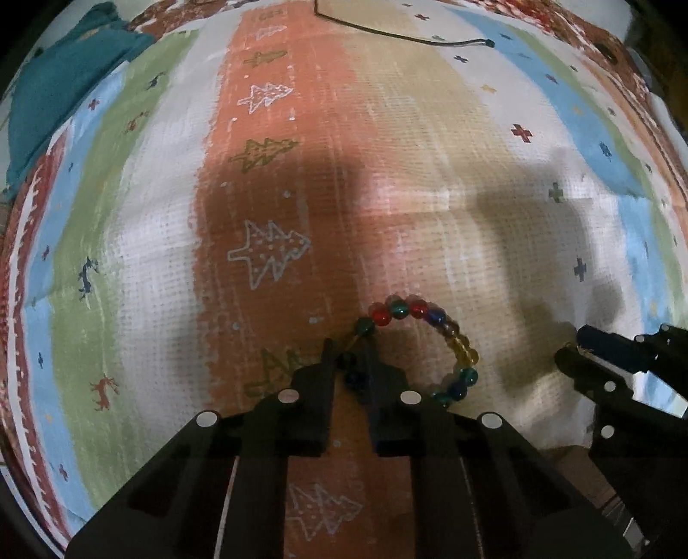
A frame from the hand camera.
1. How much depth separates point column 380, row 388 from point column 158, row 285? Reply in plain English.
It's 4.3 cm deeper.
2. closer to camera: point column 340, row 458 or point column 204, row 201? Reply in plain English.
That's point column 340, row 458.
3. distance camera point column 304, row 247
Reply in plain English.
The camera is 12.8 cm from point column 304, row 247.
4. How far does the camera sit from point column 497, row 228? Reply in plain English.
That's 13.3 cm.
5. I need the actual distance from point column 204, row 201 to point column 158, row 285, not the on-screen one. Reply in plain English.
It's about 5.5 cm.
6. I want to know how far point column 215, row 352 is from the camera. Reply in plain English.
That's 11.4 cm.
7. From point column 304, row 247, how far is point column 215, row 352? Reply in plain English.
Somewhere around 6.9 cm.
